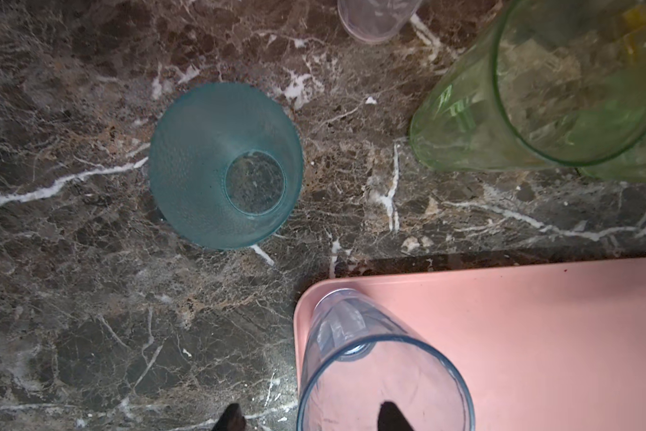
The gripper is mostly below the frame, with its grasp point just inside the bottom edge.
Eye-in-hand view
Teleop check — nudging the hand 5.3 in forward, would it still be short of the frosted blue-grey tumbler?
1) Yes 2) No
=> 1
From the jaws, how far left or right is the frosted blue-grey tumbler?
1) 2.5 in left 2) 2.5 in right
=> 1
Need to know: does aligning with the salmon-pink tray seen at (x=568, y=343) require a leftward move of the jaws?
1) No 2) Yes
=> 1
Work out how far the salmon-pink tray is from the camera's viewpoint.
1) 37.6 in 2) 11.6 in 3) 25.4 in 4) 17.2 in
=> 2
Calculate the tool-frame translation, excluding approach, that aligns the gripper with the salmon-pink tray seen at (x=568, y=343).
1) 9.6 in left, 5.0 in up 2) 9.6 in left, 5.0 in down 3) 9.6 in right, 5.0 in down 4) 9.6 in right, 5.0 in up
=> 3
